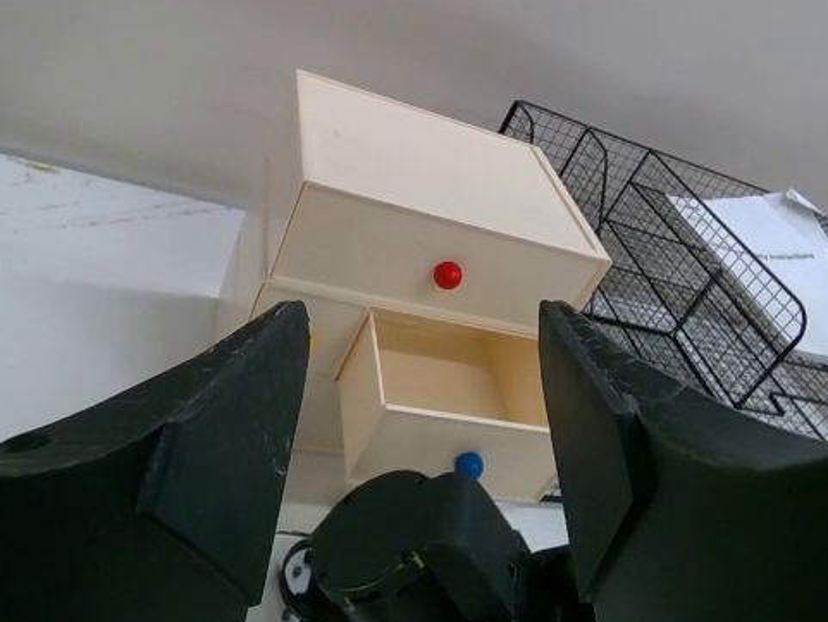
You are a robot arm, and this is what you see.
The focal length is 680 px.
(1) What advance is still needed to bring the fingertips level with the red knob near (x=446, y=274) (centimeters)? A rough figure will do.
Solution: It's 18 centimeters.
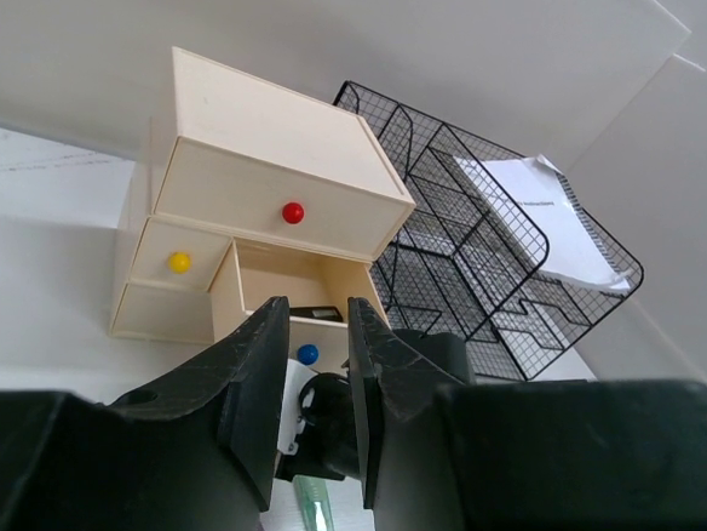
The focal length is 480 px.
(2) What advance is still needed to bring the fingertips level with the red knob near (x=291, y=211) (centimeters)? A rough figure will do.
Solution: It's 21 centimeters.
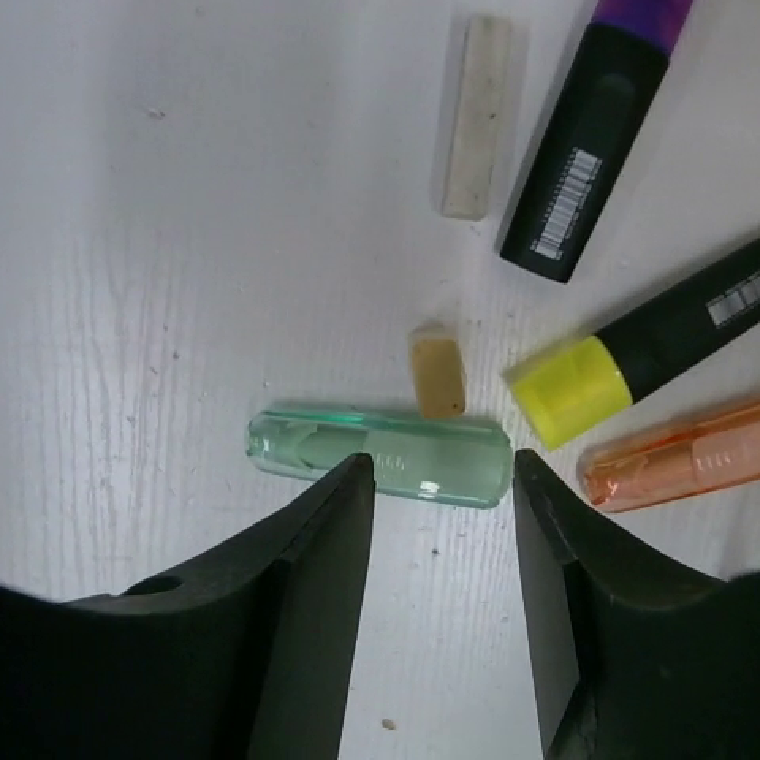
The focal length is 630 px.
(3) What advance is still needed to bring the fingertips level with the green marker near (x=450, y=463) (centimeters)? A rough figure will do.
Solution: It's 3 centimeters.
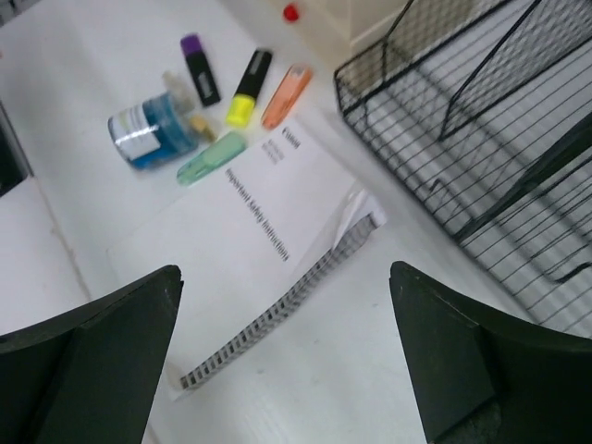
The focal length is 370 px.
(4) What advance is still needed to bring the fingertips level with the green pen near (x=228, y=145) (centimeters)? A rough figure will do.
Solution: It's 25 centimeters.
